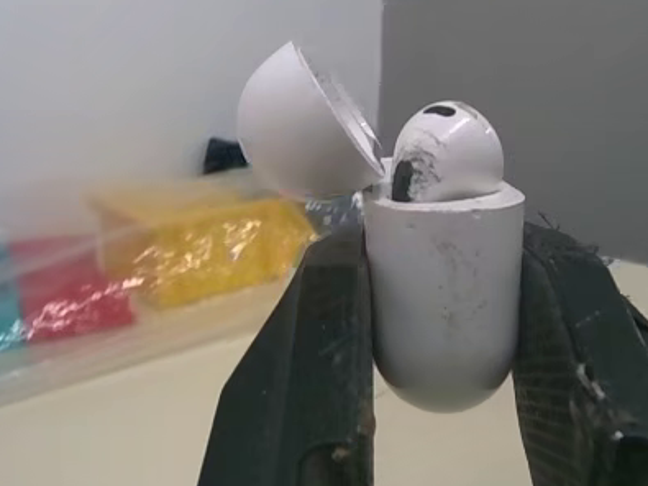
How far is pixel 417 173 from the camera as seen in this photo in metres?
0.080

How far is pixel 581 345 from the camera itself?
0.213ft

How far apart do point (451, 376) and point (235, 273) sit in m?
0.425

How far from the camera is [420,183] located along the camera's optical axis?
0.261 feet

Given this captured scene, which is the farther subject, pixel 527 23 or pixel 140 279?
pixel 527 23

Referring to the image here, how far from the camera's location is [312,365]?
6.7 centimetres

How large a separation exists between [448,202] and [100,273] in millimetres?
403

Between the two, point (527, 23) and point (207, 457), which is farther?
point (527, 23)

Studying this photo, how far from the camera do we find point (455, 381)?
0.261ft

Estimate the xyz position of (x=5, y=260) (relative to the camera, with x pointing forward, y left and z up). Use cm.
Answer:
(49.9, 23.4, -1.2)

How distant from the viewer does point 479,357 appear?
0.079 meters

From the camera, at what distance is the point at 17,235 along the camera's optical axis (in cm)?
55.1

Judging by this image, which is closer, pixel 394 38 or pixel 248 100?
pixel 248 100

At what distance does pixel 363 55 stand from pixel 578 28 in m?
0.301

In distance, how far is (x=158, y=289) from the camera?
1.512ft

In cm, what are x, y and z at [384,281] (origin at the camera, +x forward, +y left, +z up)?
(8.0, -0.8, -0.5)
